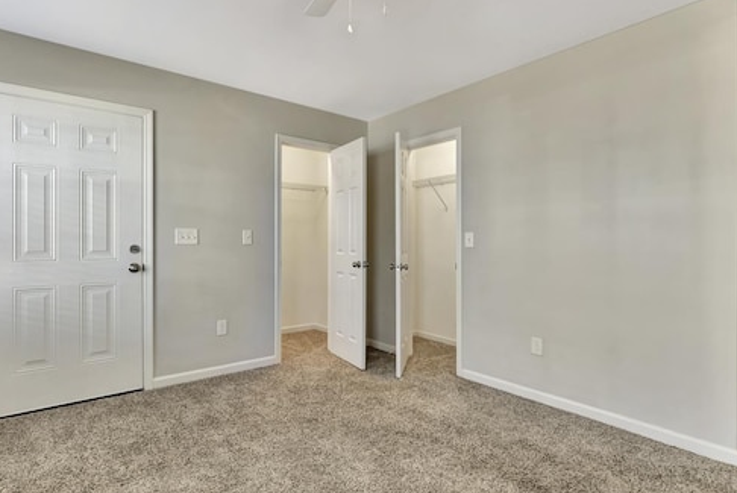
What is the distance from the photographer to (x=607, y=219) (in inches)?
103

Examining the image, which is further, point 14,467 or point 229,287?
point 229,287

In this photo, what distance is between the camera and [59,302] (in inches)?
99.8

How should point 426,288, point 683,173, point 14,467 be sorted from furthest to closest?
point 426,288, point 683,173, point 14,467

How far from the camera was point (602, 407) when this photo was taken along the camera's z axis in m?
2.65

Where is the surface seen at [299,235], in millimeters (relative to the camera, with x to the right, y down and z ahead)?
(-877, -134, 5050)

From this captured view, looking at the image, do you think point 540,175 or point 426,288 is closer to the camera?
point 540,175

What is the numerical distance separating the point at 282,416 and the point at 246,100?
2485mm

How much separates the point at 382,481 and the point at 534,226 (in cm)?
195

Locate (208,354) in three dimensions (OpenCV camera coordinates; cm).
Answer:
(-129, 86, 320)

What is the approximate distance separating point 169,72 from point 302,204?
7.67ft

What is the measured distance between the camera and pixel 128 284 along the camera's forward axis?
280 cm

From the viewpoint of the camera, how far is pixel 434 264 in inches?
188

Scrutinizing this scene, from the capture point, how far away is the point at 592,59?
2.68 m

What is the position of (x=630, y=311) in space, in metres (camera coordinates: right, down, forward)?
(1.53, 0.38, 2.55)

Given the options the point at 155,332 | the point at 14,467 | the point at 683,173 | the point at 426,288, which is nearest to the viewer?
the point at 14,467

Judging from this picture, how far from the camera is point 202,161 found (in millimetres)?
3142

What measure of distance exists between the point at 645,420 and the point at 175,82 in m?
3.82

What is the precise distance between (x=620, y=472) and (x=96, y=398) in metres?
3.14

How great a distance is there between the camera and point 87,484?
177 cm

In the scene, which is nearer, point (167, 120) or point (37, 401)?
point (37, 401)

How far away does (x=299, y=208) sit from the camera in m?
5.05

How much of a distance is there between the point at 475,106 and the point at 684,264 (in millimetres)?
1764
